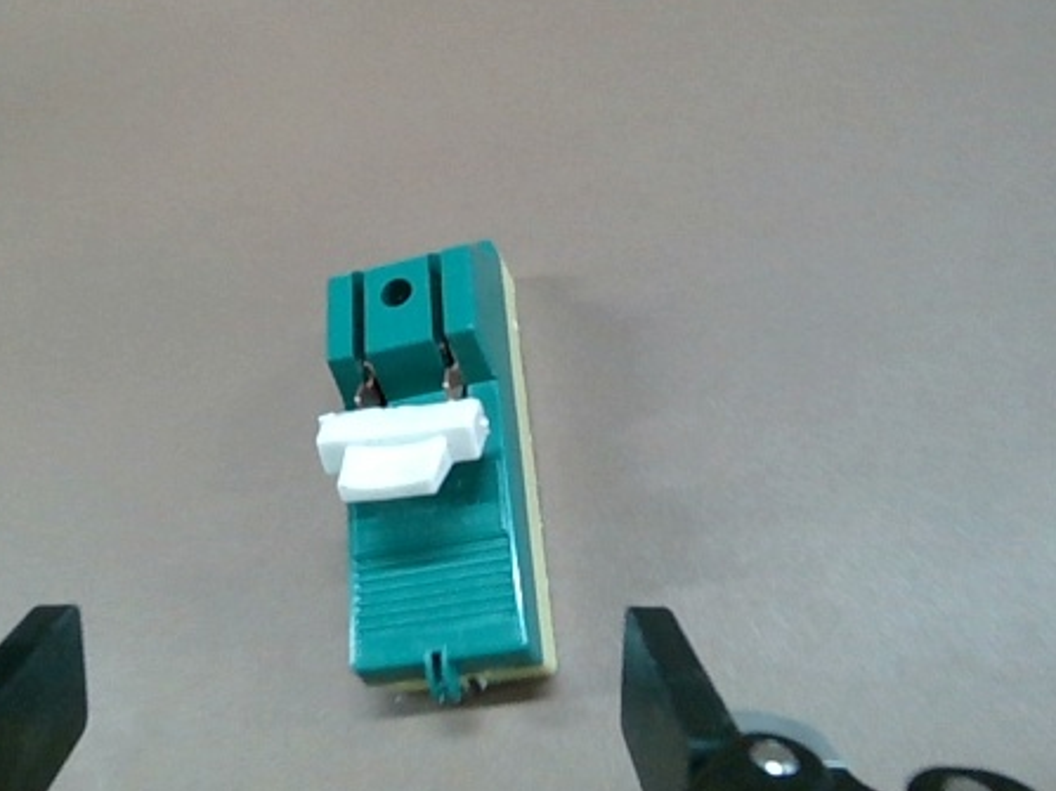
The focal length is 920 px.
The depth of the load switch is 0.202 m.
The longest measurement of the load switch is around 0.108 m.
